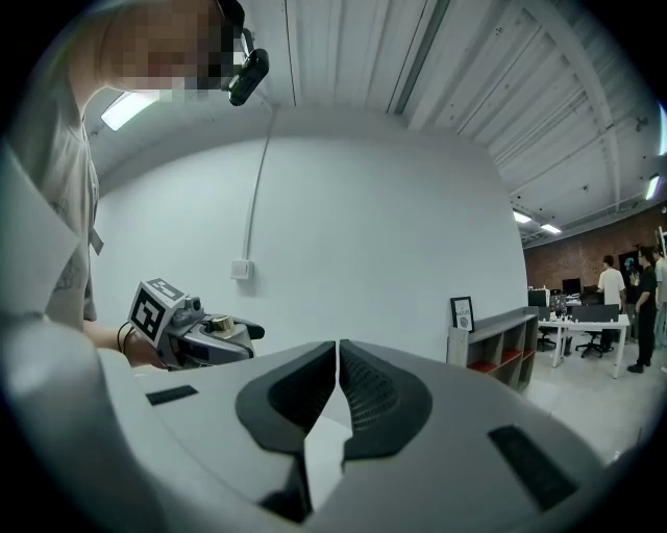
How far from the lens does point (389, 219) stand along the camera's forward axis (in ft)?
2.472

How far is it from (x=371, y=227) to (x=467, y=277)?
624 mm

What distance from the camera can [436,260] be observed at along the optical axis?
0.739 meters

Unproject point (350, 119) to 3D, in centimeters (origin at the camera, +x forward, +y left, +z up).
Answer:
(87.1, -10.9, 103.1)

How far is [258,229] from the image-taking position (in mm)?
703

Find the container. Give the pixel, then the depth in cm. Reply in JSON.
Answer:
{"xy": [219, 324], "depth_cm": 21.8}

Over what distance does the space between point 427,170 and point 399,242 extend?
1.883ft

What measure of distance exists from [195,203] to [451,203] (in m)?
1.540

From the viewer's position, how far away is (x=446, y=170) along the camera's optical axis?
85.1 cm

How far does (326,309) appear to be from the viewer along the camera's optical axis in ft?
2.192

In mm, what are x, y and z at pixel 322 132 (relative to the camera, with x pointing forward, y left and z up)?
(828, 79, 846)

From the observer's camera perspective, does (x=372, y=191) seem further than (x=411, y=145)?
No

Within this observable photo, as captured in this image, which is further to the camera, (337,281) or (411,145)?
(411,145)

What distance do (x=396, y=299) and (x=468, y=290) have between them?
0.466 meters

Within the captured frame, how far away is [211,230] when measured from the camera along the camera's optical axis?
694 mm

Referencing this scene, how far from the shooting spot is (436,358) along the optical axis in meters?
0.664

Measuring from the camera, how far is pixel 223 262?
673mm
